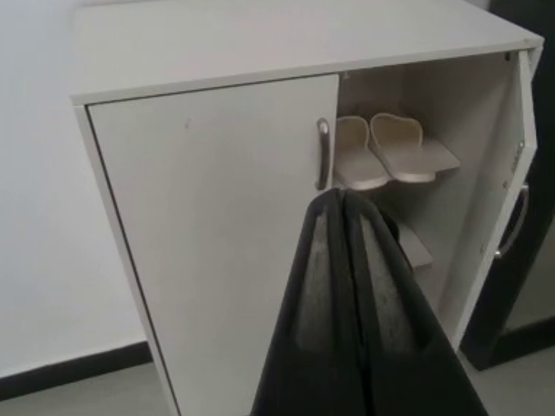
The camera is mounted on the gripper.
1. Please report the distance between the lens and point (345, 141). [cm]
Estimated at 71.4cm.
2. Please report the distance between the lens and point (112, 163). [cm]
Estimated at 44.6cm.
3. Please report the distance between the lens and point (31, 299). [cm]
Estimated at 87.7cm.
